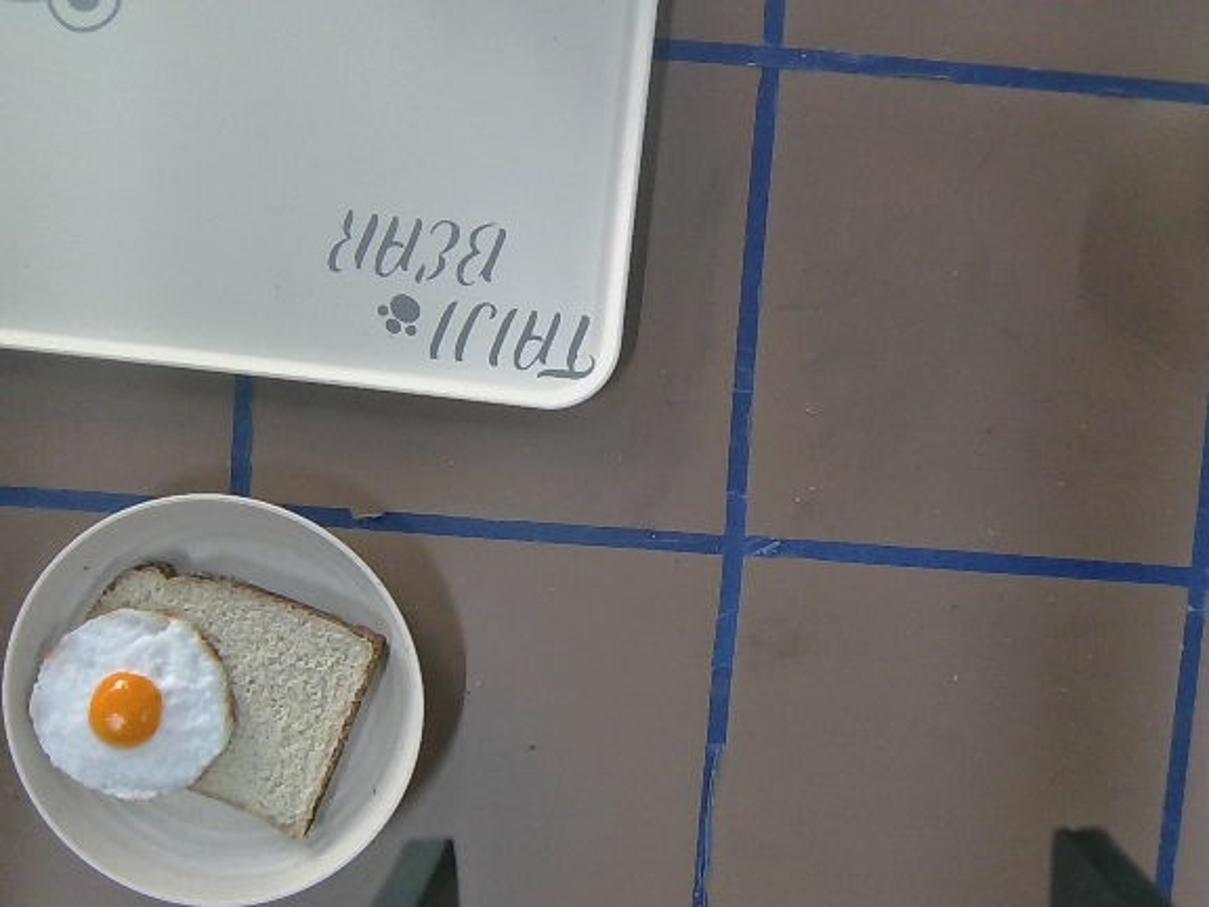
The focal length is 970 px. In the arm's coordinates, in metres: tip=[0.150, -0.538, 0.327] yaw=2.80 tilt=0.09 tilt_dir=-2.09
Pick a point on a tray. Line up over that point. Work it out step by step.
Tray: pixel (309, 190)
Spot straight below the gripper: (692, 617)
Gap right in the picture: about -0.183 m
Gap up in the picture: about 0.213 m
Picture right, in the arm's axes = (cos(yaw), sin(yaw)) = (cos(2.80), sin(2.80)) = (-0.942, 0.335)
Picture up, in the arm's axes = (-sin(yaw), cos(yaw)) = (-0.335, -0.942)
Move = gap right * picture right + gap up * picture up = -0.183 * (-0.942, 0.335) + 0.213 * (-0.335, -0.942) = (0.101, -0.262) m
Target = tip + move = (0.150, -0.538) + (0.101, -0.262) = (0.251, -0.800) m
Distance to move = sqrt(0.101^2 + (-0.262)^2) = 0.281 m
Already lined up (within 0.02 m)? 0.281 >= 0.02, so no
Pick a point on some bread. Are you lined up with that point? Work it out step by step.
Bread: pixel (301, 666)
Spot straight below the gripper: (692, 617)
Gap right in the picture: about -0.188 m
Gap up in the picture: about -0.018 m
Picture right, in the arm's axes = (cos(yaw), sin(yaw)) = (cos(2.80), sin(2.80)) = (-0.942, 0.335)
Picture up, in the arm's axes = (-sin(yaw), cos(yaw)) = (-0.335, -0.942)
Move = gap right * picture right + gap up * picture up = -0.188 * (-0.942, 0.335) + (-0.018) * (-0.335, -0.942) = (0.183, -0.046) m
Target = tip + move = (0.150, -0.538) + (0.183, -0.046) = (0.333, -0.584) m
Distance to move = sqrt(0.183^2 + (-0.046)^2) = 0.189 m
Lined up (within 0.02 m)? 0.189 >= 0.02, so no
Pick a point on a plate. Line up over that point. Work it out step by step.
Plate: pixel (183, 849)
Spot straight below the gripper: (692, 617)
Gap right in the picture: about -0.254 m
Gap up in the picture: about -0.110 m
Picture right, in the arm's axes = (cos(yaw), sin(yaw)) = (cos(2.80), sin(2.80)) = (-0.942, 0.335)
Picture up, in the arm's axes = (-sin(yaw), cos(yaw)) = (-0.335, -0.942)
Move = gap right * picture right + gap up * picture up = -0.254 * (-0.942, 0.335) + (-0.110) * (-0.335, -0.942) = (0.276, 0.019) m
Target = tip + move = (0.150, -0.538) + (0.276, 0.019) = (0.426, -0.519) m
Distance to move = sqrt(0.276^2 + 0.019^2) = 0.277 m
Already lined up (within 0.02 m)? 0.277 >= 0.02, so no
